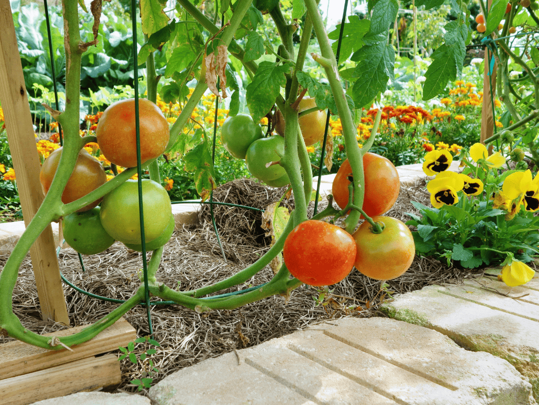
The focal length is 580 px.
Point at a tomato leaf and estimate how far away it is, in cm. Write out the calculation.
Location: (372, 71)
Opposite edges: (359, 107), (386, 34)
Apparent size = √((386 - 359)² + (107 - 34)²) = 78 px
Physical size ≈ 7.9 cm
Distance = focal length · physical size / apparent size = 580 · 7.9 / 78 = 58.7 cm
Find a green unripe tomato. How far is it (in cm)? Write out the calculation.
Location: (129, 211)
Opposite edges: (100, 219), (170, 204)
Apparent size = √((170 - 100)² + (219 - 204)²) = 72 px
Physical size ≈ 7.6 cm
Distance = focal length · physical size / apparent size = 580 · 7.6 / 72 = 61.2 cm
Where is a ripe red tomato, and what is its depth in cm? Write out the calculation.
Location: (126, 132)
Opposite edges: (97, 139), (168, 125)
Apparent size = √((168 - 97)² + (139 - 125)²) = 72 px
Physical size ≈ 7.5 cm
Distance = focal length · physical size / apparent size = 580 · 7.5 / 72 = 60.4 cm
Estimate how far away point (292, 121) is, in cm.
68.5
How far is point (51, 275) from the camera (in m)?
0.767
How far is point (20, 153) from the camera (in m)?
0.727
